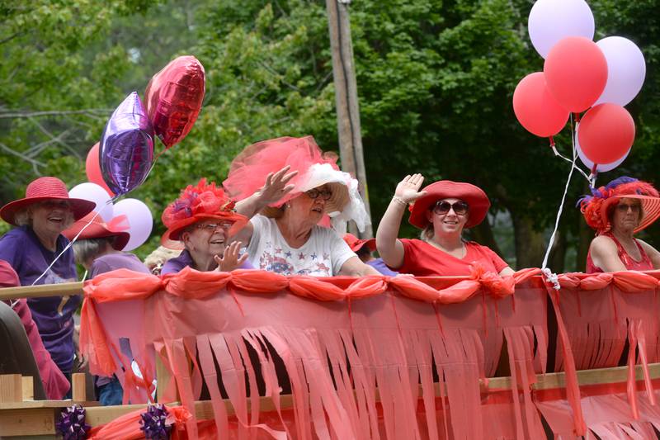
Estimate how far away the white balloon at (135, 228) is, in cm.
1526.6
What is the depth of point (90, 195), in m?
13.977
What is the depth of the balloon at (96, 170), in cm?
1452.3
